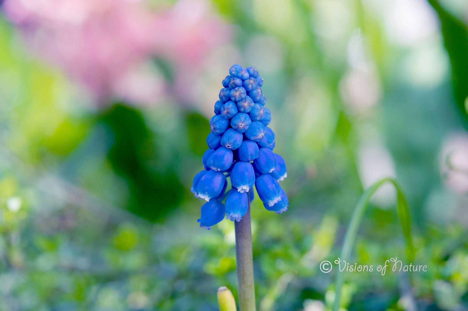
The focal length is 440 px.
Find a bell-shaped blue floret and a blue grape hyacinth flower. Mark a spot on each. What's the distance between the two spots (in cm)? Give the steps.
Bell-shaped blue floret: at (242, 176), depth ≈ 8.5 cm
Blue grape hyacinth flower: at (239, 152), depth ≈ 8.8 cm
Gap in the image plane ≈ 0.5 cm
Depth gap = 8.8 - 8.5 = 0.3 cm
Straight-line distance = sqrt(gap in the image plane^2 + depth gap^2) = sqrt(0.5^2 + 0.3^2) = 0.6 cm
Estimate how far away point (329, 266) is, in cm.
12.3
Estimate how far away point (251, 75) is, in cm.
8.8
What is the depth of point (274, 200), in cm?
8.7
